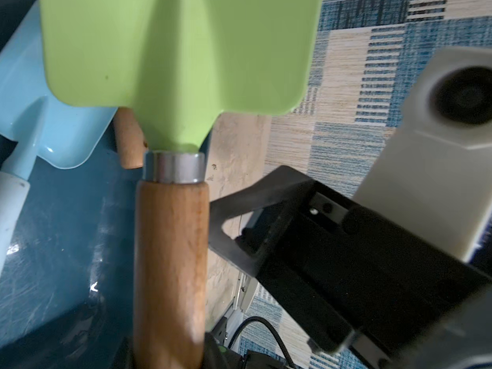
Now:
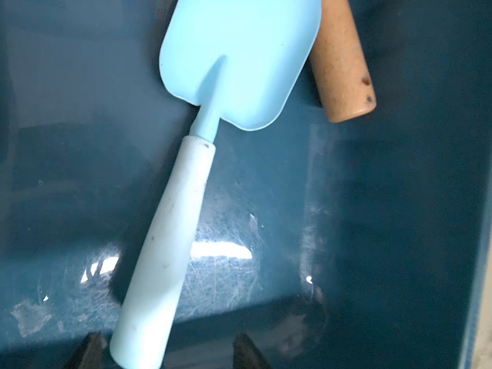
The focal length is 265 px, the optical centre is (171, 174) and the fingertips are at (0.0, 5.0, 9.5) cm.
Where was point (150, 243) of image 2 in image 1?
out of view
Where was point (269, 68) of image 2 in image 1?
[82, 120]
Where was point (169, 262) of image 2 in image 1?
out of view
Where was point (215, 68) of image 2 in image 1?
[35, 109]
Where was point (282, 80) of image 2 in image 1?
[91, 131]
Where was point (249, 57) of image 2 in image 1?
[66, 107]
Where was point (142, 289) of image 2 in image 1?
out of view
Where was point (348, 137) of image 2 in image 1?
[131, 178]
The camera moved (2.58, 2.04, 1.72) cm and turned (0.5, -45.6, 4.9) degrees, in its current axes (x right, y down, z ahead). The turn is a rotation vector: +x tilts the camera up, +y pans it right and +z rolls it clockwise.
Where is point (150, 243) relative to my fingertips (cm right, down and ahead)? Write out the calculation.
In image 1: out of view, so can't triangulate
Depth: about 12.5 cm
Right of the camera: about -0.9 cm
Down from the camera: about 3.1 cm
Offset = (right, down, depth) - fingertips = (-0.9, 3.1, 12.5) - (0.0, 5.0, 9.5) = (-0.9, -1.9, 3.0) cm
Between the fingers? no
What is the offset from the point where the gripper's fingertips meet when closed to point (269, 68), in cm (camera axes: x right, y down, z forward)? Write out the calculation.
In image 1: (82, 120)
Lens distortion: small
Corrected for the turn = (82, 120) rotated by (-0.5, 45.6, -4.9) degrees = (301, 118)
Disparity in y = 118 - 68 = 50 px
Pixels from centre = 118 - 174 = -56 px
Depth = (focal length * move down - pixels from centre * move ahead) / disparity = (265 * 2.04 - (-56) * 1.72) / 50 = (540.6 - (-96.32)) / 50 = 636.92 / 50 = 12.7 cm
Right of the camera: about 4.8 cm
Down from the camera: about -4.7 cm
Offset = (right, down, depth) - fingertips = (4.8, -4.7, 12.7) - (0.0, 5.0, 9.5) = (4.8, -9.7, 3.2) cm
Between the fingers? no
